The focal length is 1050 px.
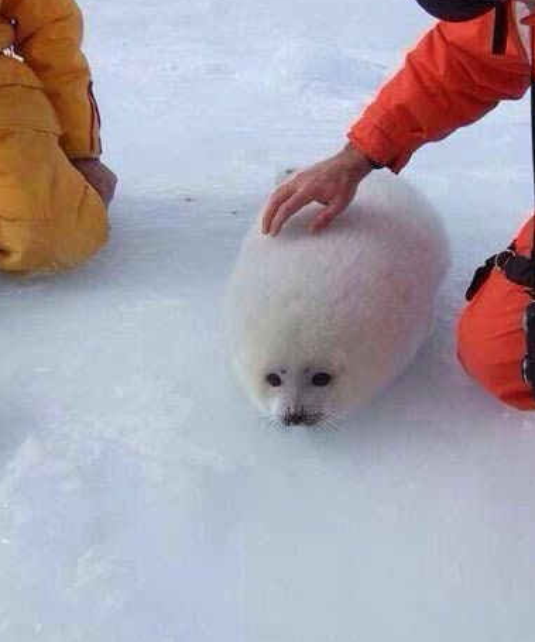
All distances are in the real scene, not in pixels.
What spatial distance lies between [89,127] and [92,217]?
189 millimetres

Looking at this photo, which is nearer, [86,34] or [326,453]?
[326,453]

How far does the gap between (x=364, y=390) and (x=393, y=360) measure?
6 cm

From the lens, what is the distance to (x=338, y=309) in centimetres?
124

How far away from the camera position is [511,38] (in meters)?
1.22

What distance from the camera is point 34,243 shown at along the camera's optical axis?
1.54 metres

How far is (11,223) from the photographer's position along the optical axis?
1548 millimetres

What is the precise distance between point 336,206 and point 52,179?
0.48 m

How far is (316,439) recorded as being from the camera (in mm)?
1221

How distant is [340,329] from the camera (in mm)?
1236

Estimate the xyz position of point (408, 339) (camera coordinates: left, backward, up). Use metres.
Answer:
(-0.18, -1.31, -0.02)

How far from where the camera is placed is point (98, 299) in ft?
4.96

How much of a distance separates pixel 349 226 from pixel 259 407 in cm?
27

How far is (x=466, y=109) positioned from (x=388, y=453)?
0.48 m

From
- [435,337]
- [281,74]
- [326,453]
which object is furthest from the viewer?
[281,74]

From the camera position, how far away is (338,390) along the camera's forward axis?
124 cm

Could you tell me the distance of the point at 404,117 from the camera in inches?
54.0

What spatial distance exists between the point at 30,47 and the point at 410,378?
0.82 metres

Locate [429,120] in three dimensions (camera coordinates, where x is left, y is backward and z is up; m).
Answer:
(-0.22, -1.37, 0.27)

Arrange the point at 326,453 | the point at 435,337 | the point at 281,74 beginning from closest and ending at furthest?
the point at 326,453
the point at 435,337
the point at 281,74

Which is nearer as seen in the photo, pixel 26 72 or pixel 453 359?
pixel 453 359

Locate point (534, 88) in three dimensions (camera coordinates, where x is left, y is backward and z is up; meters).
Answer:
(-0.31, -1.19, 0.27)
